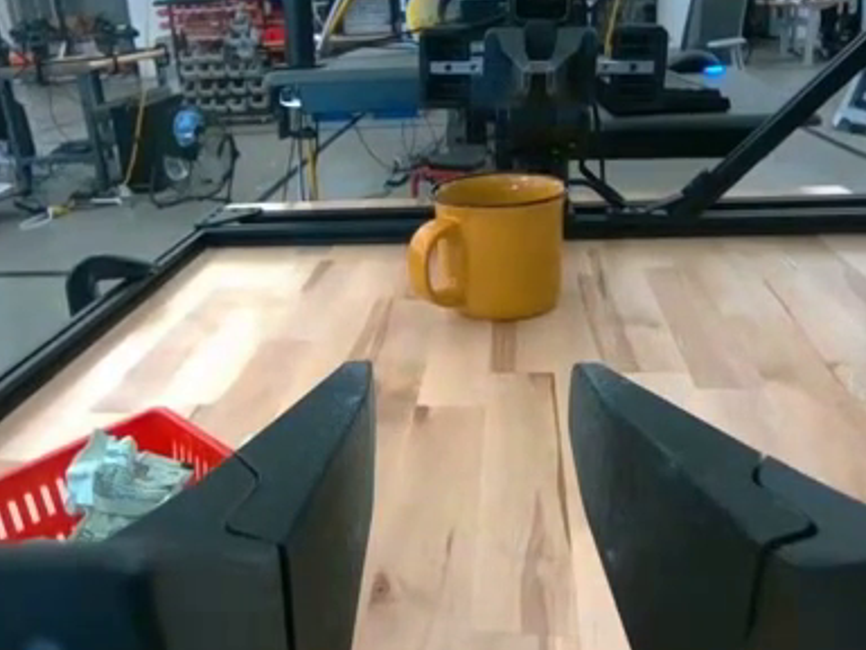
foreground pick, the yellow mug vs the red basket	red basket
required jaw opening for the yellow mug (cm)	11.7
